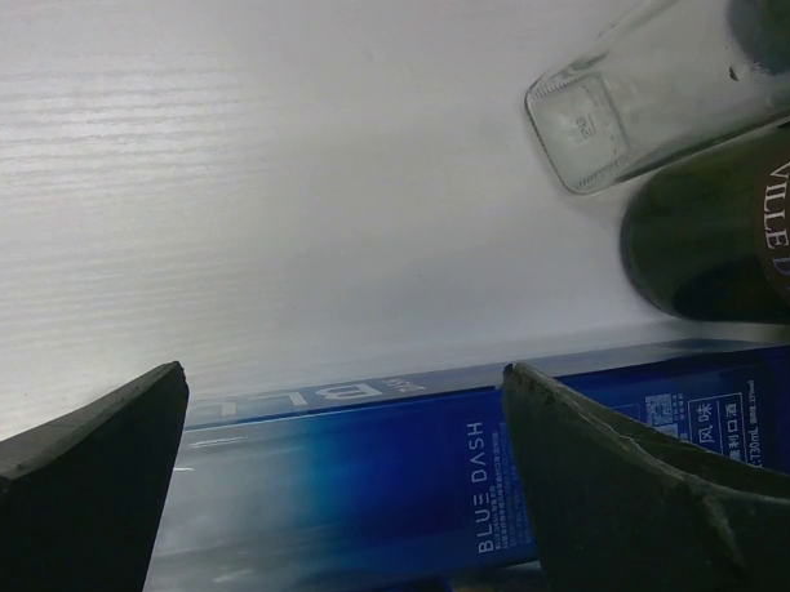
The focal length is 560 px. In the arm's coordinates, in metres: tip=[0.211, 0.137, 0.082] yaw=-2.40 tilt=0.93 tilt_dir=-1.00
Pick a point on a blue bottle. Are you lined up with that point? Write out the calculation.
Blue bottle: at (345, 490)
Going straight down, the gripper lands at: (301, 357)
Error right in the image: about 0.006 m
Error up in the image: about -0.038 m
Image right, in the arm's axes = (cos(yaw), sin(yaw)) = (cos(-2.40), sin(-2.40)) = (-0.737, -0.675)
Image up, in the arm's axes = (-sin(yaw), cos(yaw)) = (0.675, -0.737)
Move = error right * image right + error up * image up = 0.006 * (-0.737, -0.675) + (-0.038) * (0.675, -0.737) = (-0.030, 0.024) m
Goal = tip + move = (0.211, 0.137) + (-0.030, 0.024) = (0.181, 0.161) m
Length of the move = sqrt((-0.030)^2 + 0.024^2) = 0.038 m
Lined up (within 0.02 m)? 0.038 >= 0.02, so no
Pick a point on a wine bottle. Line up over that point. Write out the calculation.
Wine bottle: at (759, 228)
Going straight down, the gripper lands at: (301, 357)
Error right in the image: about 0.141 m
Error up in the image: about 0.044 m
Image right, in the arm's axes = (cos(yaw), sin(yaw)) = (cos(-2.40), sin(-2.40)) = (-0.737, -0.675)
Image up, in the arm's axes = (-sin(yaw), cos(yaw)) = (0.675, -0.737)
Move = error right * image right + error up * image up = 0.141 * (-0.737, -0.675) + 0.044 * (0.675, -0.737) = (-0.074, -0.128) m
Goal = tip + move = (0.211, 0.137) + (-0.074, -0.128) = (0.137, 0.009) m
Length of the move = sqrt((-0.074)^2 + (-0.128)^2) = 0.148 m
Lined up to begin with (within 0.02 m)? 0.148 >= 0.02, so no
